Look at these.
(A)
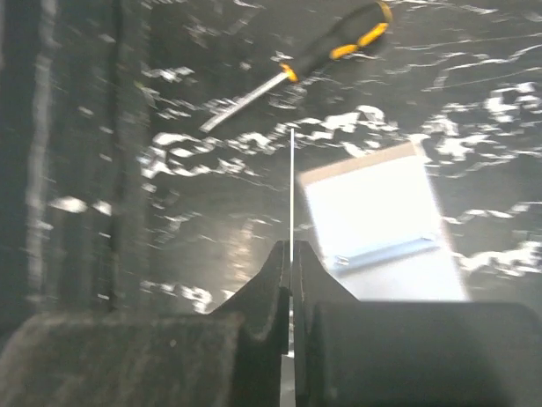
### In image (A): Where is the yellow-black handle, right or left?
Right.

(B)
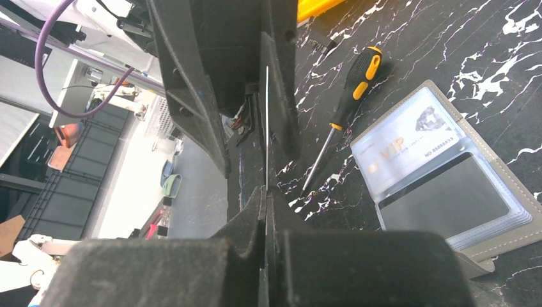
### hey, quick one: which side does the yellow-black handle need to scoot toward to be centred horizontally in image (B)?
Left.

